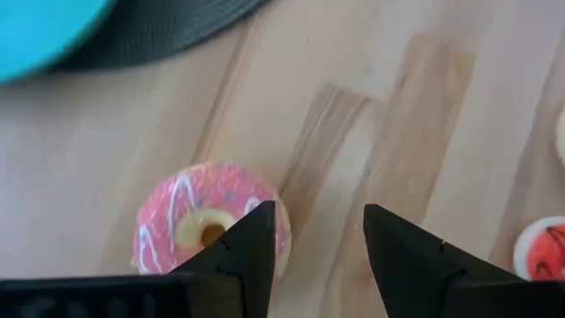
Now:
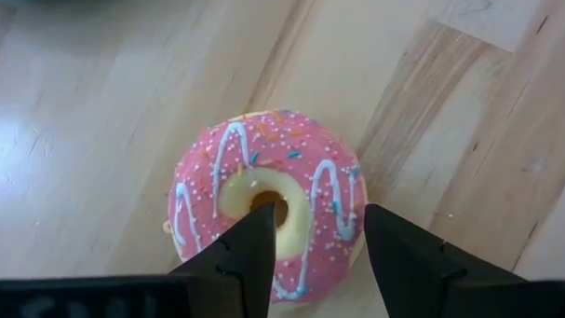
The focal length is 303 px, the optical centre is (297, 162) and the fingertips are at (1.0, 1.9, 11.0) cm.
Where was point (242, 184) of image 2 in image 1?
[192, 222]
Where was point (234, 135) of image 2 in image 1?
[182, 186]
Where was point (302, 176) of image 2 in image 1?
[236, 212]
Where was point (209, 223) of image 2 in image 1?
[168, 255]
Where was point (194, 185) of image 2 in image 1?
[153, 227]
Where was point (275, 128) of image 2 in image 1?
[213, 177]
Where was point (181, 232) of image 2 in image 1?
[146, 265]
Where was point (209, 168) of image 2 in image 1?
[165, 213]
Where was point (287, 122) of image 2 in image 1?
[222, 172]
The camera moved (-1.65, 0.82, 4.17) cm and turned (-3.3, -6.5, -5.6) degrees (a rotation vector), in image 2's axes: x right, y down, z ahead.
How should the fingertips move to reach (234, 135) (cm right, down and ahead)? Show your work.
In image 1: (182, 186)
Lens distortion: small
Without the rotation = (182, 186) rotated by (3.3, 6.5, 5.6) degrees = (219, 159)
Disparity in y = 159 - 135 = 24 px
Pixels from centre = 159 - 162 = -3 px
Depth = (focal length * move down - pixels from centre * move ahead) / disparity = (303 * 0.82 - (-3) * 4.17) / 24 = (248.46 - (-12.51)) / 24 = 260.97 / 24 = 10.9 cm
Right of the camera = (x - centre x) * depth / focal length = (234 - 297) * 10.9 / 303 = -2.3 cm
Down from the camera = (y - centre y) * depth / focal length = (135 - 162) * 10.9 / 303 = -1.0 cm
From the fingertips = (right, down, depth) - fingertips = (-2.3, -1.0, 10.9) - (1.0, 1.9, 11.0) = (-3.3, -2.9, -0.1) cm
Is that point where the fingertips would close? no
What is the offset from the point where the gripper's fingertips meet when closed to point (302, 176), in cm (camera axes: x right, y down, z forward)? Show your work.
In image 1: (236, 212)
Lens distortion: small
Without the rotation = (236, 212) rotated by (3.3, 6.5, 5.6) degrees = (268, 189)
Disparity in x = 268 - 302 = -34 px
Pixels from centre = 268 - 297 = -29 px
Depth = (focal length * move right - pixels from centre * move ahead) / disparity = (303 * (-1.65) - (-29) * 4.17) / (-34) = (-499.95 - (-120.93)) / (-34) = -379.02 / (-34) = 11.1 cm
Right of the camera = (x - centre x) * depth / focal length = (302 - 297) * 11.1 / 303 = 0.2 cm
Down from the camera = (y - centre y) * depth / focal length = (176 - 162) * 11.1 / 303 = 0.5 cm
From the fingertips = (right, down, depth) - fingertips = (0.2, 0.5, 11.1) - (1.0, 1.9, 11.0) = (-0.8, -1.4, 0.1) cm
Is that point where the fingertips would close? maybe
